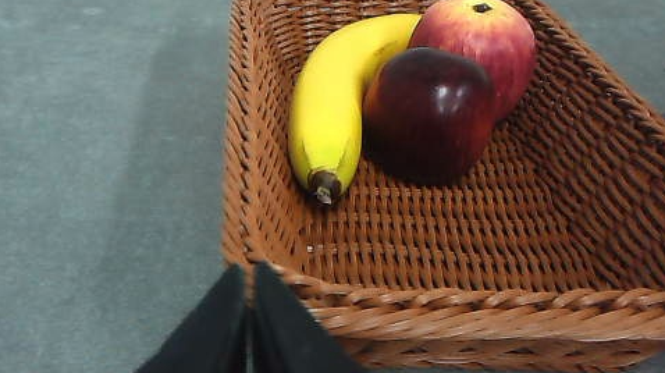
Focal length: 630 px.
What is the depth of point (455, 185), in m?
0.33
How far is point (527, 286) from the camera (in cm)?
26.7
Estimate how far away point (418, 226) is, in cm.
29.8
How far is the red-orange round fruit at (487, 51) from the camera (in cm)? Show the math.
True size: about 6.7 cm
Opposite edges: (439, 3), (525, 90)
Apparent size = sqrt((525 - 439)^2 + (90 - 3)^2) = 122 px
Distance from the camera = focal length * true size / apparent size = 630 * 6.7 / 122 = 34.6 cm
